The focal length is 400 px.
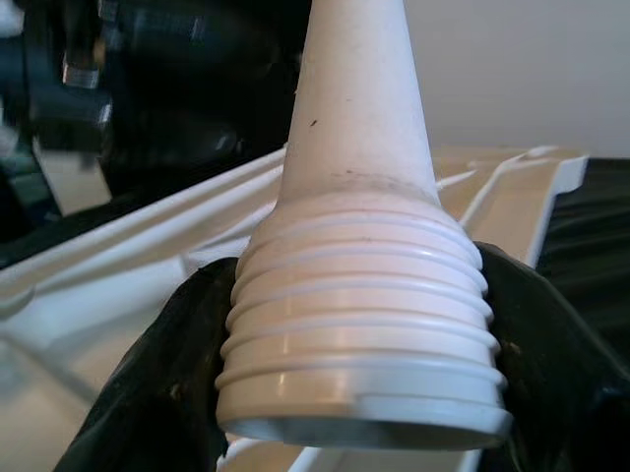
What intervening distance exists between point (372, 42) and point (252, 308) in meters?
0.073

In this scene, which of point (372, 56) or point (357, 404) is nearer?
point (357, 404)

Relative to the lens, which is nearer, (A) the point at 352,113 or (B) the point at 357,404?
(B) the point at 357,404

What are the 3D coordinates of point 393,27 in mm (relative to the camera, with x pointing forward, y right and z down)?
(104, 21, -54)

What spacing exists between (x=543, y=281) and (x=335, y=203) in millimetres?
39

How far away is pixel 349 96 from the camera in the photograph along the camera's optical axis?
8.8 cm

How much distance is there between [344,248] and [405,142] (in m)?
0.035

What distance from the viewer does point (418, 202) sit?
0.069 meters

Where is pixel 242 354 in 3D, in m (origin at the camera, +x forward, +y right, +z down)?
(0.061, -0.011, 0.019)

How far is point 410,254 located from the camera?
61 mm

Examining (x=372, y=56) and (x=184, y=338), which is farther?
(x=372, y=56)

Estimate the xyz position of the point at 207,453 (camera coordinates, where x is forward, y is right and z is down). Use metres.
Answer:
(0.061, -0.017, 0.035)

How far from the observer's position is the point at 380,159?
78 millimetres

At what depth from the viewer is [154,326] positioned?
0.066 metres

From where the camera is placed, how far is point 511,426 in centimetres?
6.0

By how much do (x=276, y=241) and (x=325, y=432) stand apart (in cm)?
3.3

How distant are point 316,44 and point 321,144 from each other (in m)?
0.036

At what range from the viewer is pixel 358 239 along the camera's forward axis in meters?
0.061

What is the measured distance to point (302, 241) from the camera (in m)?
0.063

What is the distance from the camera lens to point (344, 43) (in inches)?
3.85

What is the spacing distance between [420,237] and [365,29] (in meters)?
0.063
